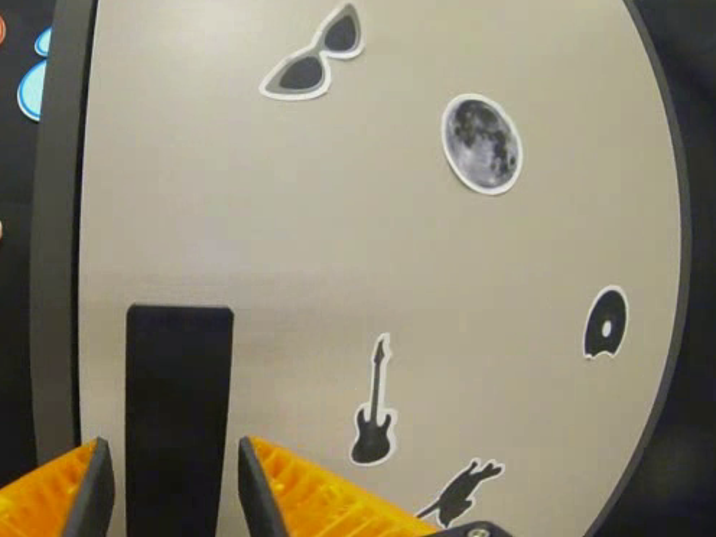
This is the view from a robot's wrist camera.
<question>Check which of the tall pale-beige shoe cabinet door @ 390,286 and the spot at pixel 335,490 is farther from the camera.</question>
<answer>The tall pale-beige shoe cabinet door @ 390,286.</answer>
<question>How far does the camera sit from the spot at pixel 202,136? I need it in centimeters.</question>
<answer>15.5 centimeters.</answer>
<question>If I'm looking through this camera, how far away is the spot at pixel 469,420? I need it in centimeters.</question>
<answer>20.2 centimeters.</answer>
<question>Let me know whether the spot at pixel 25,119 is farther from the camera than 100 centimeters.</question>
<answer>No.</answer>
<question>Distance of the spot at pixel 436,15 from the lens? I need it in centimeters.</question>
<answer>19.2 centimeters.</answer>
